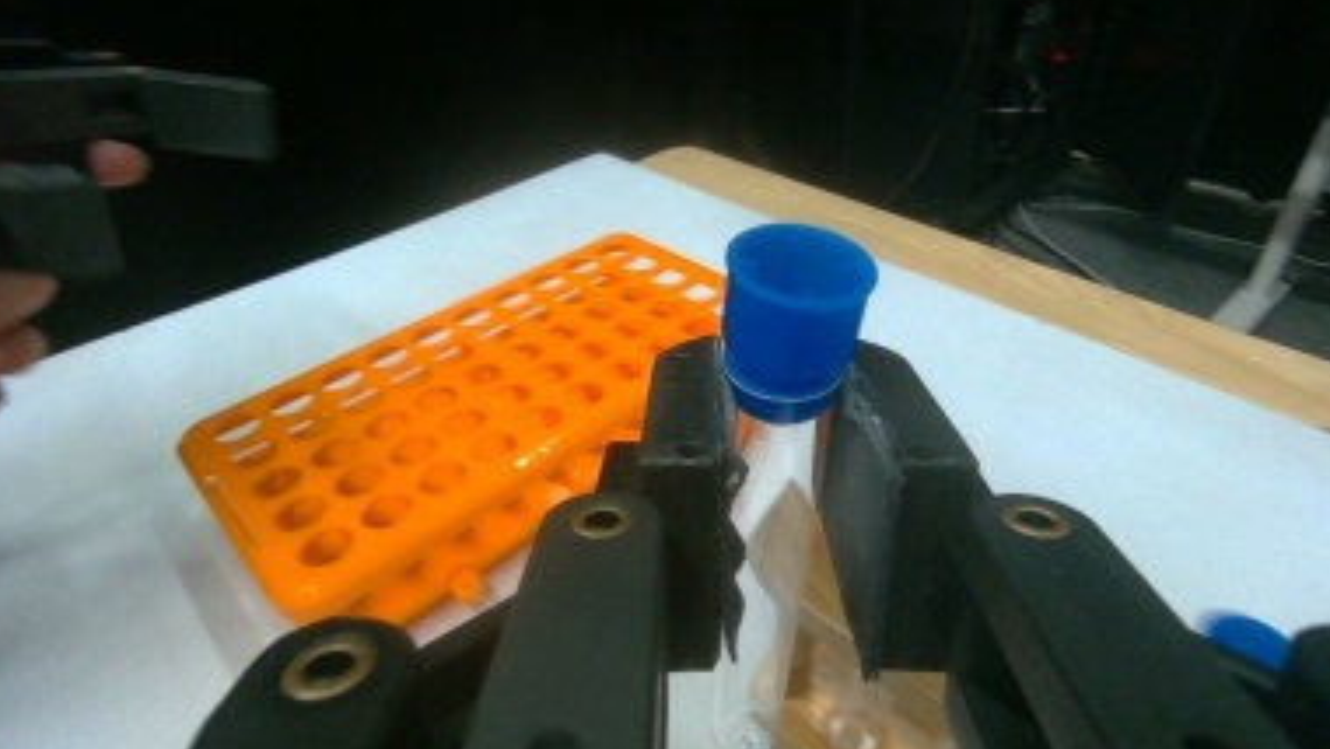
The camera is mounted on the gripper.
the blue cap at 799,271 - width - 13 millimetres.
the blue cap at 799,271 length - 20 millimetres.
